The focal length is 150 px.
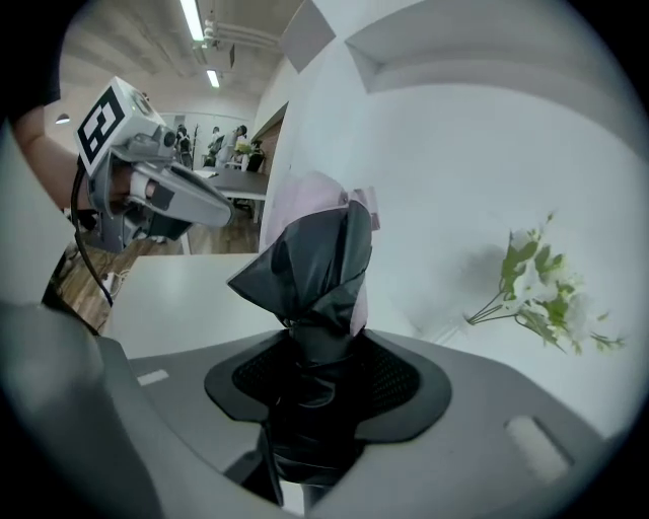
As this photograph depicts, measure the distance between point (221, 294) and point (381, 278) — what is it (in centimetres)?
38.2

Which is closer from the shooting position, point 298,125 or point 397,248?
point 397,248

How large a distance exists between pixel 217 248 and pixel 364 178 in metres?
1.653

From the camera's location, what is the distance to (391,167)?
358 mm

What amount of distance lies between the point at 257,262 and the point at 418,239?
338 millimetres

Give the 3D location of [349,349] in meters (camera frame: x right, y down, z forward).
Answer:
(0.015, 0.062, 0.094)

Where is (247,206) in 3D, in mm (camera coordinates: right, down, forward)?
(-1334, -862, 2359)

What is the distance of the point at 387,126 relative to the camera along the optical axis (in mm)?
347

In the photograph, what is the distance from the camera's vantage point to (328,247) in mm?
99

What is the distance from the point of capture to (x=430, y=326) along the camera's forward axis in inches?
11.26

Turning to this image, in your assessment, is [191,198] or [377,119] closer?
[191,198]

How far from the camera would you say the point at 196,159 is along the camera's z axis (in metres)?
2.753

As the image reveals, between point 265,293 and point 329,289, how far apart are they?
0.139 feet

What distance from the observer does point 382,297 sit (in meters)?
0.382

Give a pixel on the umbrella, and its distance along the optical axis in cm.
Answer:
(315, 265), 9.6 cm

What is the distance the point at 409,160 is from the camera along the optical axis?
31.4 cm

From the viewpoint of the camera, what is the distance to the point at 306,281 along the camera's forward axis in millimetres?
95

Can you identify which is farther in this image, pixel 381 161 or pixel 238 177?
pixel 238 177
